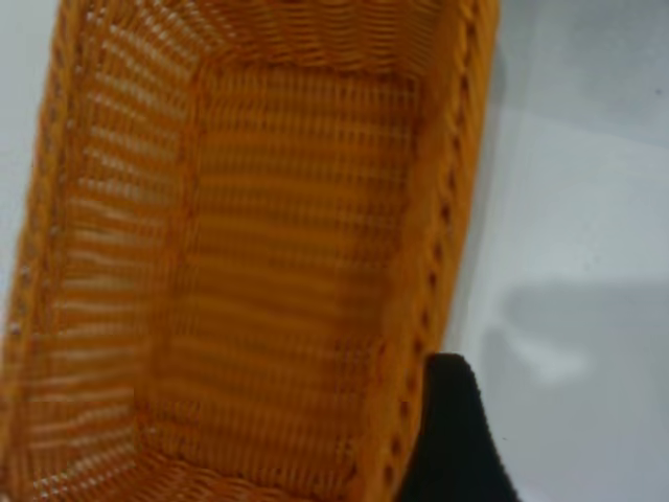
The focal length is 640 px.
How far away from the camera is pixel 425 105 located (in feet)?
0.965

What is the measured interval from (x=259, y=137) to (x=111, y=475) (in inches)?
7.19

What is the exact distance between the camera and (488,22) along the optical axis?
22.5cm

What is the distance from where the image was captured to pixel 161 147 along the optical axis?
32.4cm

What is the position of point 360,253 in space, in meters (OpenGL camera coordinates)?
(0.009, 0.002, -0.310)

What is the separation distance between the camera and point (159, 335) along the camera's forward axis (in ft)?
1.107

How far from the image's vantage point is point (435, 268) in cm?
22.7

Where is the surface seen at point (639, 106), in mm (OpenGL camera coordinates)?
(128, 66, -278)

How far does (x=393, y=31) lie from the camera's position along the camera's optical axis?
0.280m

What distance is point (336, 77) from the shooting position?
0.318 metres

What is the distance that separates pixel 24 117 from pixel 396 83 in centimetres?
22.8

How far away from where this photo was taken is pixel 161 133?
1.058ft

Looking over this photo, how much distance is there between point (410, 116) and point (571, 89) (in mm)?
72

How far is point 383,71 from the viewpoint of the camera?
1.013 feet

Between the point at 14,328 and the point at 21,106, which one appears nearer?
the point at 14,328

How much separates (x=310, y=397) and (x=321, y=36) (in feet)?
0.563

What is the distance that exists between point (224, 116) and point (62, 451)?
17.9 centimetres

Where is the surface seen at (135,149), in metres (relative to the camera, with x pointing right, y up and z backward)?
(-0.098, 0.052, -0.307)

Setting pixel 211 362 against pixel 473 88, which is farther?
pixel 211 362

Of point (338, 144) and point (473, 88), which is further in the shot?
point (338, 144)

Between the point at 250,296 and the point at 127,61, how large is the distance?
0.410 ft
